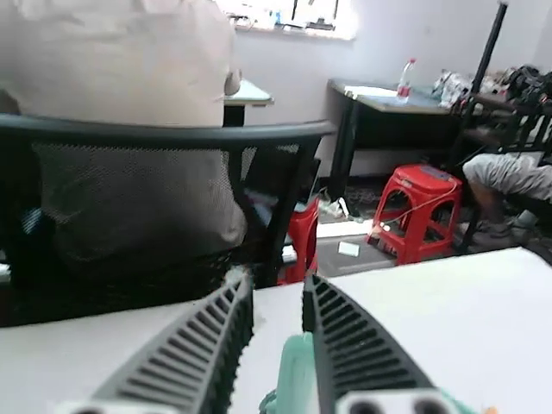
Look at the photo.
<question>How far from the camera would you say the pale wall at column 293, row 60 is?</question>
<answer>The depth is 232.4cm.</answer>
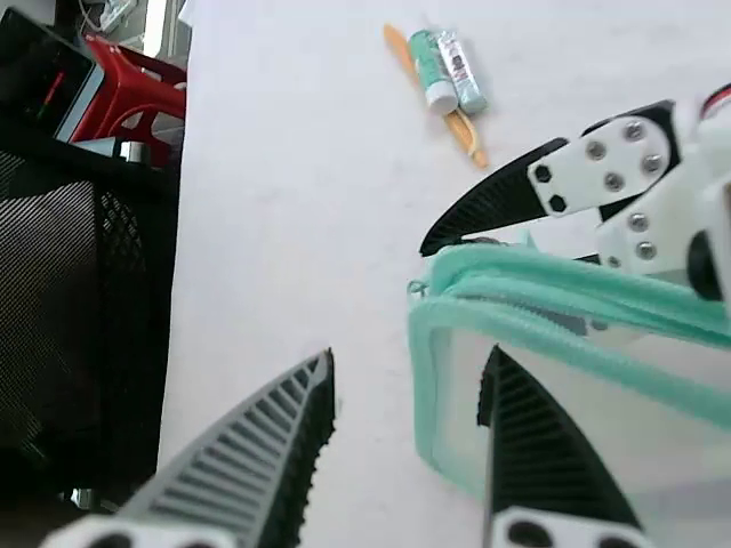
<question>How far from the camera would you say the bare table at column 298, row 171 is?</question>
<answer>The depth is 44.3cm.</answer>
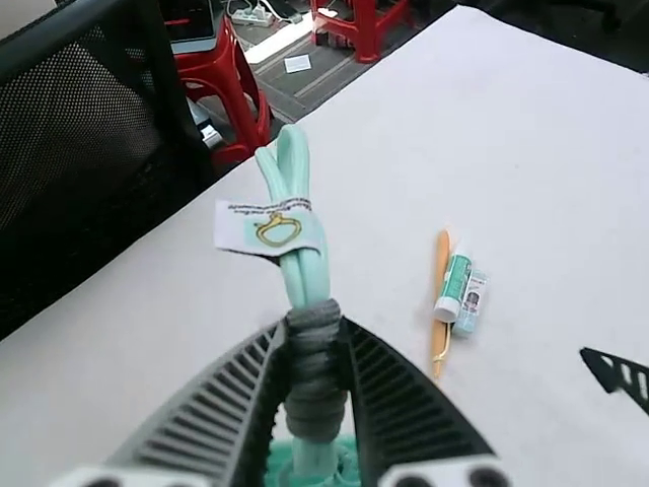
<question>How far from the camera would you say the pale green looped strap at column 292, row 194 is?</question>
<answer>The depth is 14.5cm.</answer>
